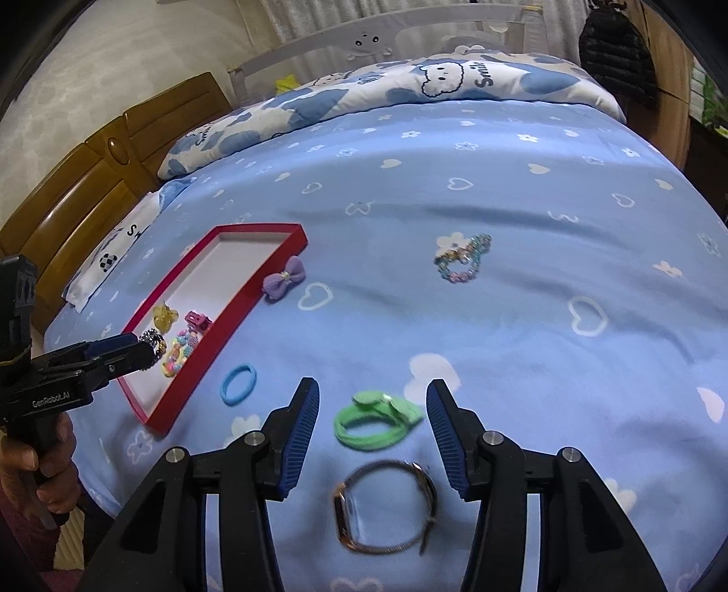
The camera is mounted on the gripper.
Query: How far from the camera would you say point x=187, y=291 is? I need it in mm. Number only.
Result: 356
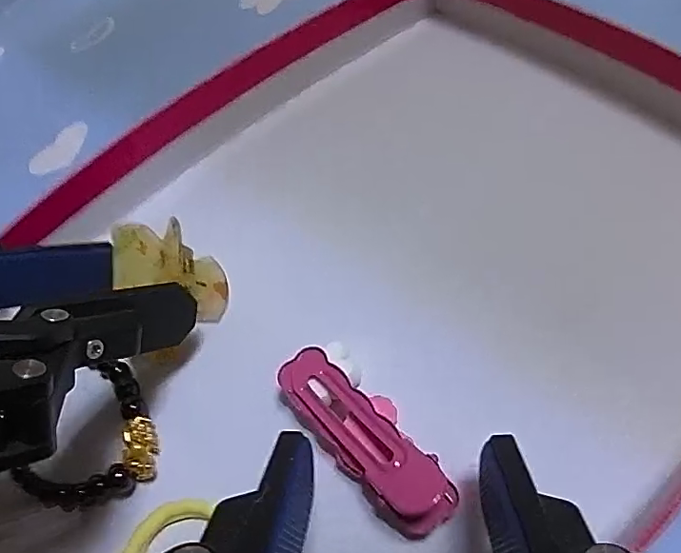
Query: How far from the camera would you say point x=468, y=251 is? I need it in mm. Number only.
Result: 176
